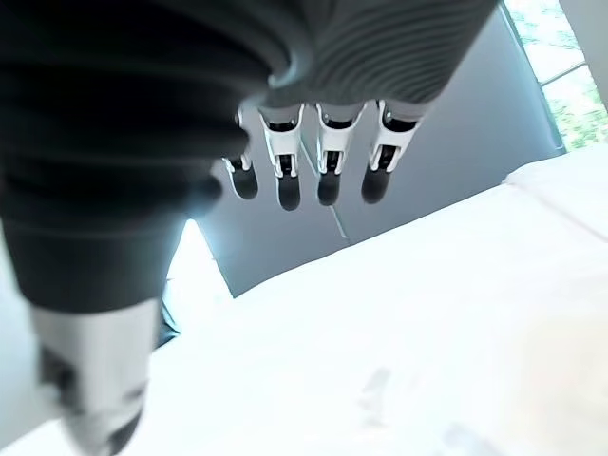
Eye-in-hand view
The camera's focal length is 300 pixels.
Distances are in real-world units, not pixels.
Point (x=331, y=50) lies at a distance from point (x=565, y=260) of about 346 millimetres.
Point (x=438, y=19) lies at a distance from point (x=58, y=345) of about 105 millimetres.
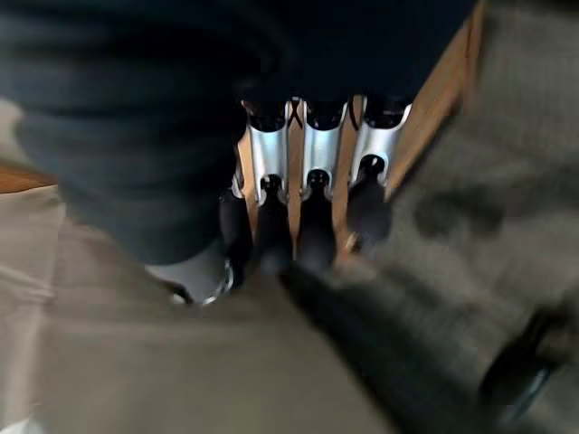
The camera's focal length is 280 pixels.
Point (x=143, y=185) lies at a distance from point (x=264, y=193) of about 71 millimetres.
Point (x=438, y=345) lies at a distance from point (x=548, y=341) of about 177 millimetres.
